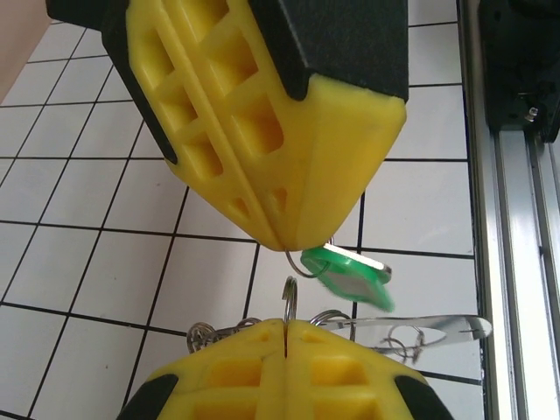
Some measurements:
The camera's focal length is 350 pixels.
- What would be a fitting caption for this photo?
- Yellow grippers handling small items on metal rings
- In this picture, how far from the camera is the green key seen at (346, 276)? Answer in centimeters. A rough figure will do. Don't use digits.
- Nine centimetres.
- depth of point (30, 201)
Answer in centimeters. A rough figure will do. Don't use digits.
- Forty-six centimetres.
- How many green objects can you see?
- There is one green object.
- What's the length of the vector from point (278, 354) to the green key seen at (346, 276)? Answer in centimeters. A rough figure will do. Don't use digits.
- Three centimetres.
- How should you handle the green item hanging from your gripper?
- Keep a steady grip on its thin metal ring and move slowly so it doesn't swing or slip.
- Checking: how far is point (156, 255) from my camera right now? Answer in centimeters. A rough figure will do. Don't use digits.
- Thirty-eight centimetres.
